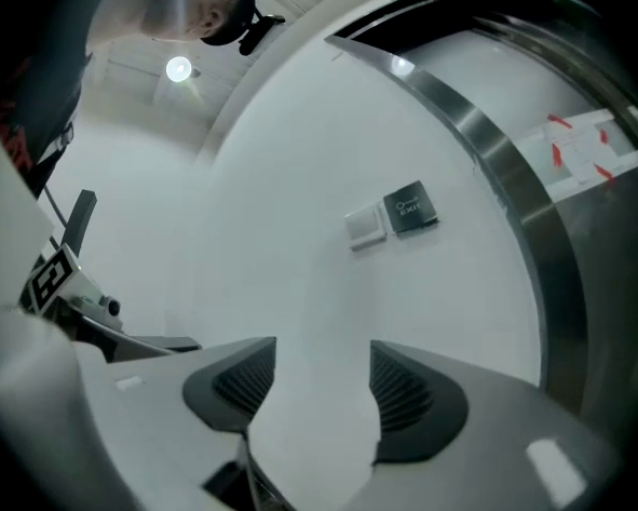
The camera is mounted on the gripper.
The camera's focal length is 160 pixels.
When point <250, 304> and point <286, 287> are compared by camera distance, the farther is point <250, 304>.
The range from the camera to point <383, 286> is three hundred eleven millimetres.
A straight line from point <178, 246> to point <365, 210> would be two thousand eight hundred fifty-nine millimetres long.
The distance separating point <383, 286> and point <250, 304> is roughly five hundred fifty-nine millimetres.
